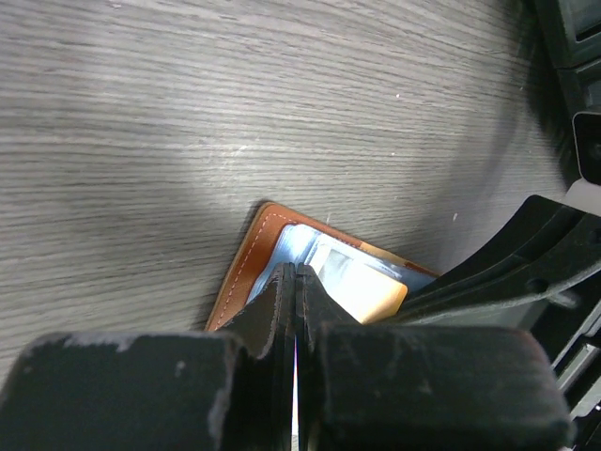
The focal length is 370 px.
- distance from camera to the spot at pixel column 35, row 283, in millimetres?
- 104 mm.
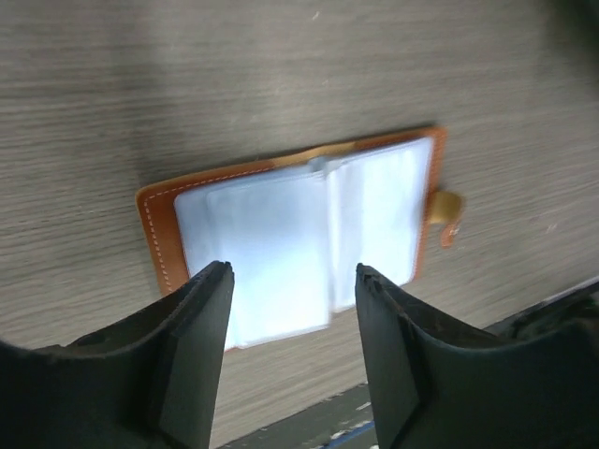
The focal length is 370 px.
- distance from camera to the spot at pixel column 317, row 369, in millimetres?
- 252 mm.
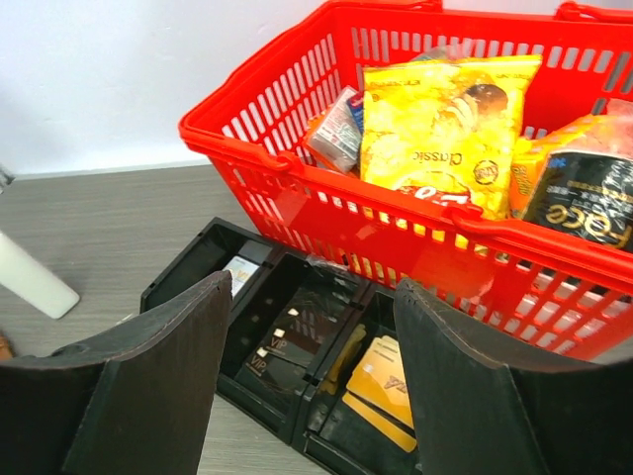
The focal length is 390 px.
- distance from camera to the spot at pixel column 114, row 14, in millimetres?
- 585 mm.
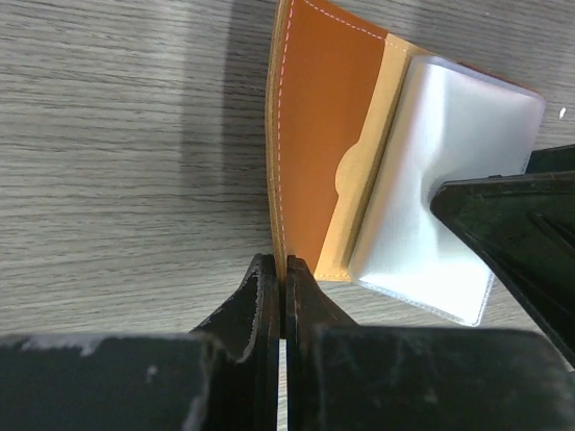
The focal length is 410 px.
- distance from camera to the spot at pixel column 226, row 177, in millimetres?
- 151 mm.
